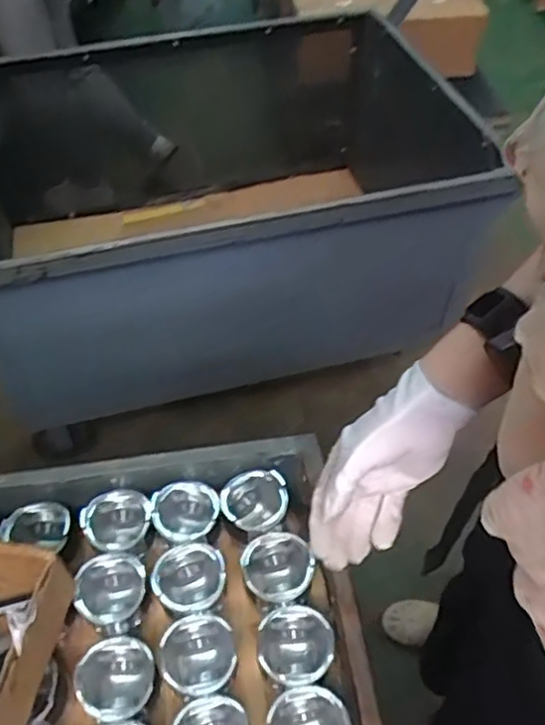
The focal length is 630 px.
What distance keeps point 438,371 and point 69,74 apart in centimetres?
134.8

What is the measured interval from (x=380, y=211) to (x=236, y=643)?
0.787 m

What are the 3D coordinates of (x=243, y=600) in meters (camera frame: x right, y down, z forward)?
(-0.036, 0.296, 0.778)

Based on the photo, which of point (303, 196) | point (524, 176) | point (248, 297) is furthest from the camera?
point (303, 196)

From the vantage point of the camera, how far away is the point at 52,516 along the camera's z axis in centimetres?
78.3

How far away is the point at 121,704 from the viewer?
2.098 ft

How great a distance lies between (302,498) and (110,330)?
0.594 m

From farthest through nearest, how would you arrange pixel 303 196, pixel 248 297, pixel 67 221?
pixel 303 196 > pixel 67 221 > pixel 248 297

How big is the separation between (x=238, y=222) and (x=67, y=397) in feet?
1.806

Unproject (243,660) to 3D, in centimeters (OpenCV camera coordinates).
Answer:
(-3.3, 34.1, 71.6)

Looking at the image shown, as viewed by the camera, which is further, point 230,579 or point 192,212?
point 192,212

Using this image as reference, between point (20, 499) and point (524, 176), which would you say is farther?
point (20, 499)

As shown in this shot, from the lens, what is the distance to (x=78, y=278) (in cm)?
107.5

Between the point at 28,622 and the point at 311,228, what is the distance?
0.807 meters

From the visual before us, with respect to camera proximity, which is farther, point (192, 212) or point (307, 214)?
point (192, 212)

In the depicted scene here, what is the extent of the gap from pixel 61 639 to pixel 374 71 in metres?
1.402

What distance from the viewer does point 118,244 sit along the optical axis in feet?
3.440

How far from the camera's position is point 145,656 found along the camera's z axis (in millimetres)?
689

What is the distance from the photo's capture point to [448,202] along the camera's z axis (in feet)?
3.950

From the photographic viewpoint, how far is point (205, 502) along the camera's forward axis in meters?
0.798

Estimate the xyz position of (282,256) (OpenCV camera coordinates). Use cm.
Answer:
(1.7, -19.7, 118.4)

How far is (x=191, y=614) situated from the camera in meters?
0.697

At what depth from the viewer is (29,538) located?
2.595 ft
